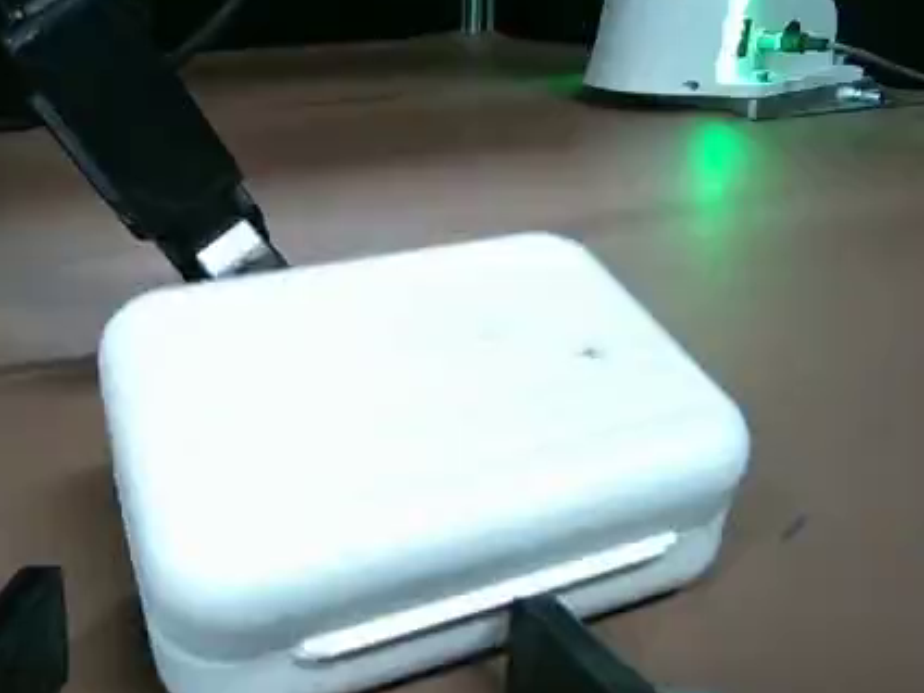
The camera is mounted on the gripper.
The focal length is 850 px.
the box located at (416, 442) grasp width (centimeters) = 10.6
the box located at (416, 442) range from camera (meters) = 0.139
